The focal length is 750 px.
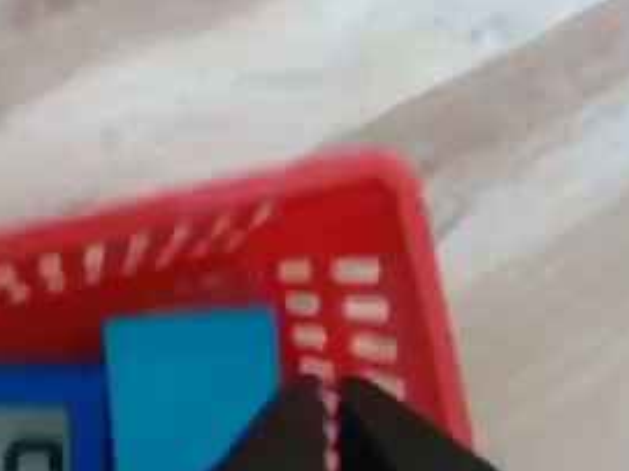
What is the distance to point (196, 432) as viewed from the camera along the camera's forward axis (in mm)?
127

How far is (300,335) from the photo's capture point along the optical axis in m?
0.16

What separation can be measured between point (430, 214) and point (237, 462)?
0.11 meters

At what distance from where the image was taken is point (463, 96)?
7.12 inches

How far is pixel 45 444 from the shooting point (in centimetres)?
12.8

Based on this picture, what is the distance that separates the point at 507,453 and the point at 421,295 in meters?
0.10

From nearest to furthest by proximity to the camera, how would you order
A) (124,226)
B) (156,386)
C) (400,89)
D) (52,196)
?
(124,226)
(156,386)
(52,196)
(400,89)

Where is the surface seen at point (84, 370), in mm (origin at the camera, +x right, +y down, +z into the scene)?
(-41, 24, 131)

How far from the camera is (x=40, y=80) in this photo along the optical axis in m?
0.15

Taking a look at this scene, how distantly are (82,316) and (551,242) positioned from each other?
11.3cm

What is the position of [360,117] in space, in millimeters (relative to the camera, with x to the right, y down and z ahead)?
(10, -27, 173)

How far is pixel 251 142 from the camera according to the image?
6.53 inches

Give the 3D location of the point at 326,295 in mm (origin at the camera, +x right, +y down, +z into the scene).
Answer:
(2, 11, 137)

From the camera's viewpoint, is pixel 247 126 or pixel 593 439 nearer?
pixel 247 126

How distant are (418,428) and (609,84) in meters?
0.14

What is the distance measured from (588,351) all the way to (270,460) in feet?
0.45

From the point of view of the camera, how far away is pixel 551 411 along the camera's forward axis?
190 millimetres

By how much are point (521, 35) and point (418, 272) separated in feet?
0.33

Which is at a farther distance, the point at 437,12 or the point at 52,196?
the point at 437,12

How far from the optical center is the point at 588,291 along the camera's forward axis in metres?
0.19

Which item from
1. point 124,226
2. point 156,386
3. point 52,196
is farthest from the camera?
point 52,196

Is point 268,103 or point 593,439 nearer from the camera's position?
point 268,103

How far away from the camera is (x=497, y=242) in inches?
7.25
